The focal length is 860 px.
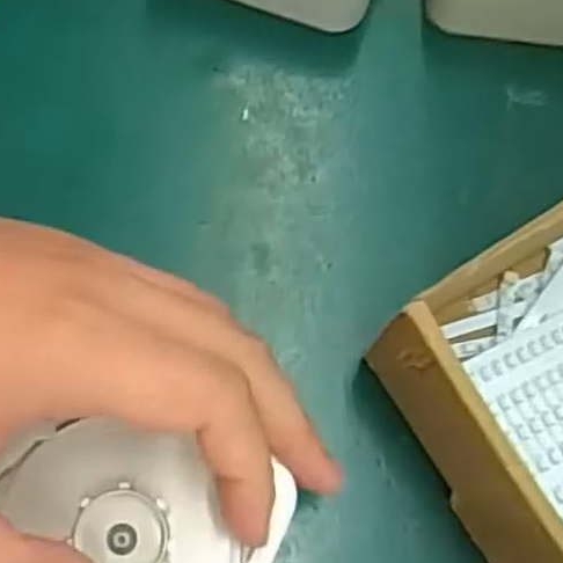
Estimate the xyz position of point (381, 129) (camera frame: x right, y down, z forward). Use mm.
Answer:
(43, -67, 375)

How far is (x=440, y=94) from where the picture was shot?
38.4 cm

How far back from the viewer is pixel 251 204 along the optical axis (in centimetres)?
35.4

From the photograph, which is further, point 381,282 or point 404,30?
point 404,30

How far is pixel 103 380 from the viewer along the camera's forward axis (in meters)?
0.223

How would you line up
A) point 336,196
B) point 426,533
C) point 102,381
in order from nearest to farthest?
point 102,381 → point 426,533 → point 336,196

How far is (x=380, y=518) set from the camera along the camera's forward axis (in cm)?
32.3

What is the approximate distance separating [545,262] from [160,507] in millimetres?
186

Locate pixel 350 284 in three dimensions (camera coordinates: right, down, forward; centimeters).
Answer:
(2.7, 0.1, 34.8)

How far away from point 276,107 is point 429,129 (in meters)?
0.068

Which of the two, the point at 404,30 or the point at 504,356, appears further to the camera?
the point at 404,30

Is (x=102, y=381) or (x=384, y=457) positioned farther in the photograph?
(x=384, y=457)

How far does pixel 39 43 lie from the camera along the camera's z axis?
37.4 cm

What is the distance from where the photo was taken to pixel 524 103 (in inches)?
15.16

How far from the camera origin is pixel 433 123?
0.379 metres

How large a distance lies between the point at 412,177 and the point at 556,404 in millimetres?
107

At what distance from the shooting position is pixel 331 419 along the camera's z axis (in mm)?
334

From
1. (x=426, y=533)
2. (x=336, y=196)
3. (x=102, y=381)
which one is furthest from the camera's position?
(x=336, y=196)

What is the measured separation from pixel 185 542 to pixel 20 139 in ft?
0.610

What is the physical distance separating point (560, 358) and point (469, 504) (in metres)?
0.069

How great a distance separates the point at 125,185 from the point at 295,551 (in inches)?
6.19

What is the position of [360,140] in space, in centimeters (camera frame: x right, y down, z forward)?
(3.4, -6.1, 37.2)

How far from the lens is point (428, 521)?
32.4 cm
